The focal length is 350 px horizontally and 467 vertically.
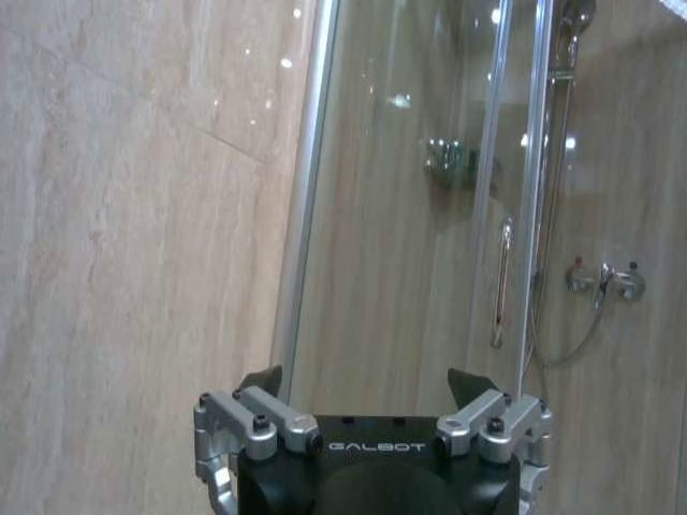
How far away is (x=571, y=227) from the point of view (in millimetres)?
1130

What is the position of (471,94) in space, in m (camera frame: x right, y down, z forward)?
(0.198, -0.204, 0.562)

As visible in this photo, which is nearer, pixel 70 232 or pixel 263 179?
pixel 70 232

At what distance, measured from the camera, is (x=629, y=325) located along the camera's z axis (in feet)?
3.340

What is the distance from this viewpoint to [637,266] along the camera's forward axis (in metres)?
1.027

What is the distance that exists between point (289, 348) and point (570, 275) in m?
0.937

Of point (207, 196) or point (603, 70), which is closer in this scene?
point (207, 196)

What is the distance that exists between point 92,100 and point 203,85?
0.147 m

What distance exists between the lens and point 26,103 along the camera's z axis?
0.352m

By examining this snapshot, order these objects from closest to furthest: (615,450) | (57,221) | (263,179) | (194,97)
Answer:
(57,221)
(194,97)
(263,179)
(615,450)

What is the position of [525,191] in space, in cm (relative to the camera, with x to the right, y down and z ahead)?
(26.0, -8.0, 51.3)

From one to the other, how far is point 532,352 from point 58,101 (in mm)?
1198

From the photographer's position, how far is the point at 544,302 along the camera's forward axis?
44.80 inches

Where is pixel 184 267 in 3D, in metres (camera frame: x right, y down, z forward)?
(-0.242, 0.004, 0.511)

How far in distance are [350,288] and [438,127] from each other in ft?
0.847

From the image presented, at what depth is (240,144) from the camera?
57.1 centimetres

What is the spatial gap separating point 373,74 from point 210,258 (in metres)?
0.393

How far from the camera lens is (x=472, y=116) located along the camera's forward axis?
1.828 ft

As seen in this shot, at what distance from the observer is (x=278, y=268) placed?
2.209 feet

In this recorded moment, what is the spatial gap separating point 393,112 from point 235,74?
275mm

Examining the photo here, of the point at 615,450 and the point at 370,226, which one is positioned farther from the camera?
the point at 615,450

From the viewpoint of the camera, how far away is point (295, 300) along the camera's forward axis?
0.678 m

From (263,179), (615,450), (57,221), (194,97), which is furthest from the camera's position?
(615,450)
